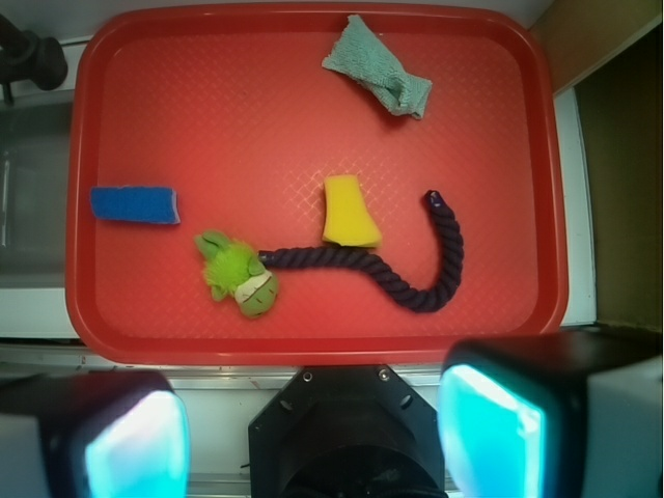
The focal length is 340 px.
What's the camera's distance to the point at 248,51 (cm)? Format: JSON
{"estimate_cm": 28.7}
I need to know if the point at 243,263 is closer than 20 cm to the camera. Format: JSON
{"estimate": false}
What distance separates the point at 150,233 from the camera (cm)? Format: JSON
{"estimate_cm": 27.8}
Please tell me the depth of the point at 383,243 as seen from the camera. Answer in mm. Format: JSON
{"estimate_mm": 274}
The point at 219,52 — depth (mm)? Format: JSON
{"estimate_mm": 287}
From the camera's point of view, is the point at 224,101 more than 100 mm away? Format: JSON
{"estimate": true}
